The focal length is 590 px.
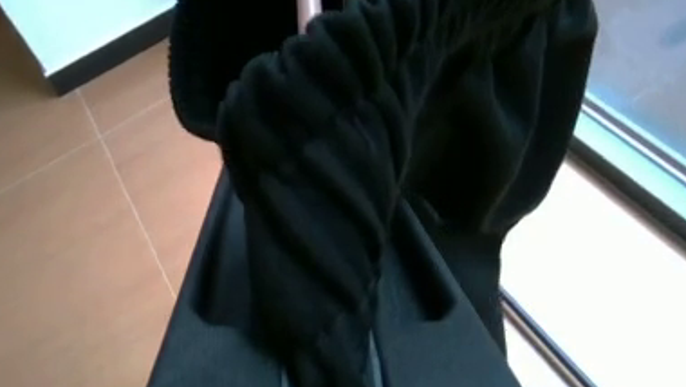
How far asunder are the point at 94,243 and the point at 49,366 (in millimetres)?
306

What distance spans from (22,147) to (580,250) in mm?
1480

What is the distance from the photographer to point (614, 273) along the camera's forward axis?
1.185 metres

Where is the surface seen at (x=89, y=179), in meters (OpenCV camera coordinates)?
(-0.687, -0.035, 1.492)

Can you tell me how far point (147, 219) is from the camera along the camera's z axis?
138.8cm

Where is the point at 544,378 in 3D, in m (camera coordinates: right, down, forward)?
(0.346, 0.324, 1.098)

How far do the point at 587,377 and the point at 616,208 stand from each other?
358 mm

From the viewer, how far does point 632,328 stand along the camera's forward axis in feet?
3.692

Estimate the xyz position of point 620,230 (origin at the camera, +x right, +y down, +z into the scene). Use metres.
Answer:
(0.533, 0.070, 1.231)

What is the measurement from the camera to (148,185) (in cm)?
144.7

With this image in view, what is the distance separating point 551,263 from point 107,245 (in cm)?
98.8

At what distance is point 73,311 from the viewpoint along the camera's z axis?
127.2 centimetres

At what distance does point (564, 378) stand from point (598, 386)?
5.3 cm

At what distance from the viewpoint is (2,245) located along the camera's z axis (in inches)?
55.56

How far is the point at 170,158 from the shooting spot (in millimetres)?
1490

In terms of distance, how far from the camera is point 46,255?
1.368 meters

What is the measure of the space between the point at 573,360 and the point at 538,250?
0.225m

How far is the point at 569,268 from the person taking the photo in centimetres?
120.5
